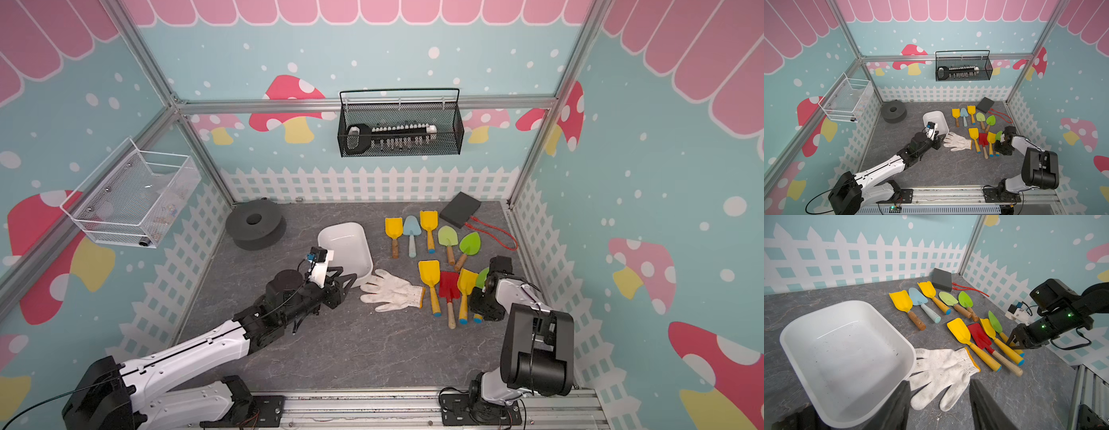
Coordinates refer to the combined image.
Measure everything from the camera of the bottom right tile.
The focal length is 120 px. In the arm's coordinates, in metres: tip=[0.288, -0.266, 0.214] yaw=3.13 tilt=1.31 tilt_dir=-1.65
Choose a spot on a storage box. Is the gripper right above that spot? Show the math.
Storage box: at (842, 356)
Going straight down, the gripper lands at: (913, 429)
Offset right in the picture ≈ -0.179 m
Offset up in the picture ≈ 0.116 m
Picture right, in the arm's axes = (cos(yaw), sin(yaw)) = (cos(3.13), sin(3.13)) = (-1.000, 0.012)
Picture up, in the arm's axes = (-sin(yaw), cos(yaw)) = (-0.012, -1.000)
Move = offset right × picture right + offset up × picture up = -0.179 × (-1.000, 0.012) + 0.116 × (-0.012, -1.000) = (0.178, -0.118) m
Goal = tip + move = (0.288, -0.266) + (0.178, -0.118) = (0.466, -0.384) m
Distance to move = √(0.178² + (-0.118)²) = 0.214 m
Lined up (within 0.02 m)? 0.214 ≥ 0.02, so no
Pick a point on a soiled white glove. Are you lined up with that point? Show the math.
Soiled white glove: at (941, 363)
Going straight down, the gripper lands at: (913, 429)
Offset right in the picture ≈ 0.058 m
Offset up in the picture ≈ 0.129 m
Picture right, in the arm's axes = (cos(yaw), sin(yaw)) = (cos(3.13), sin(3.13)) = (-1.000, 0.012)
Picture up, in the arm's axes = (-sin(yaw), cos(yaw)) = (-0.012, -1.000)
Move = offset right × picture right + offset up × picture up = 0.058 × (-1.000, 0.012) + 0.129 × (-0.012, -1.000) = (-0.060, -0.128) m
Goal = tip + move = (0.288, -0.266) + (-0.060, -0.128) = (0.228, -0.394) m
Distance to move = √((-0.060)² + (-0.128)²) = 0.141 m
Lined up (within 0.02 m)? 0.141 ≥ 0.02, so no
